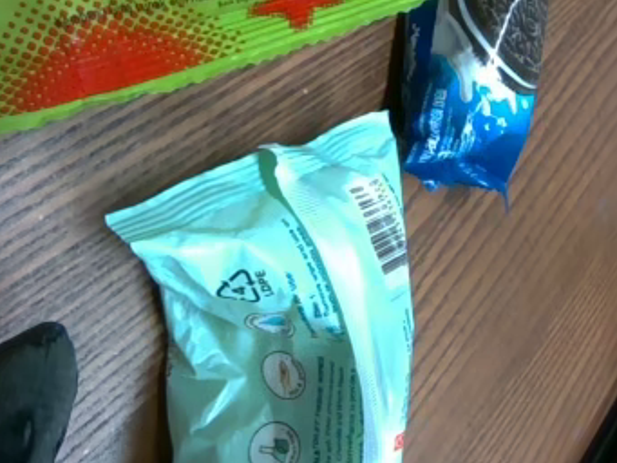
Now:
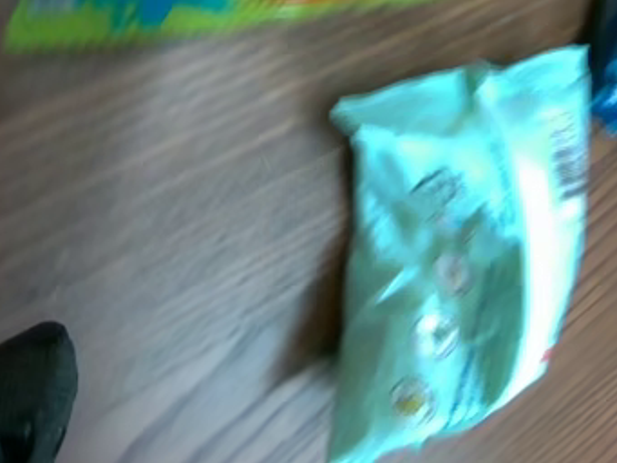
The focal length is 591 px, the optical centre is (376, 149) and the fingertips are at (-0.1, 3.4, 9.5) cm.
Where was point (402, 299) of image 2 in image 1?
[232, 415]
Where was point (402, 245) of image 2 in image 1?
[223, 354]
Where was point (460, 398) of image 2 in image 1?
out of view
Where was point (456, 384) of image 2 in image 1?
out of view
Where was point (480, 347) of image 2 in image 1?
[324, 452]
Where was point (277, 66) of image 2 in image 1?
[42, 177]
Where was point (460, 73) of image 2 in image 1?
[253, 157]
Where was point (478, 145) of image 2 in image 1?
[279, 234]
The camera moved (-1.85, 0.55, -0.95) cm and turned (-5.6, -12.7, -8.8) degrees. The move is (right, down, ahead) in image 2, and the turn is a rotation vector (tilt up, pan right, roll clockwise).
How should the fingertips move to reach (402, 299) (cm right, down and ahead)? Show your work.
Same point in image 1: (232, 415)
Lens distortion: small
Without the rotation = (232, 415) rotated by (5.6, 12.7, 8.8) degrees = (336, 327)
Parallax in x = 336 - 402 = -66 px
Pixels from centre = 336 - 376 = -40 px
Depth = (focal length × move right - pixels from centre × move ahead) / parallax = (591 × (-1.85) - (-40) × (-0.95)) / (-66) = (-1093.35 - 38) / (-66) = -1131.35 / (-66) = 17.1 cm
Right of the camera = (x - centre x) × depth / focal length = (402 - 376) × 17.1 / 591 = 0.8 cm
Down from the camera = (y - centre y) × depth / focal length = (299 - 149) × 17.1 / 591 = 4.3 cm
Offset = (right, down, depth) - fingertips = (0.8, 4.3, 17.1) - (-0.1, 3.4, 9.5) = (0.9, 0.9, 7.6) cm
Would the fingertips close on that exact spot? no
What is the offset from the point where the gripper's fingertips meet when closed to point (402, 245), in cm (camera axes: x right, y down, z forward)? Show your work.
Same point in image 1: (223, 354)
Lens distortion: small
Without the rotation = (223, 354) rotated by (5.6, 12.7, 8.8) degrees = (336, 271)
Parallax in x = 336 - 402 = -66 px
Pixels from centre = 336 - 376 = -40 px
Depth = (focal length × move right - pixels from centre × move ahead) / parallax = (591 × (-1.85) - (-40) × (-0.95)) / (-66) = (-1093.35 - 38) / (-66) = -1131.35 / (-66) = 17.1 cm
Right of the camera = (x - centre x) × depth / focal length = (402 - 376) × 17.1 / 591 = 0.8 cm
Down from the camera = (y - centre y) × depth / focal length = (245 - 149) × 17.1 / 591 = 2.8 cm
Offset = (right, down, depth) - fingertips = (0.8, 2.8, 17.1) - (-0.1, 3.4, 9.5) = (0.9, -0.6, 7.6) cm
Would the fingertips close on that exact spot? no
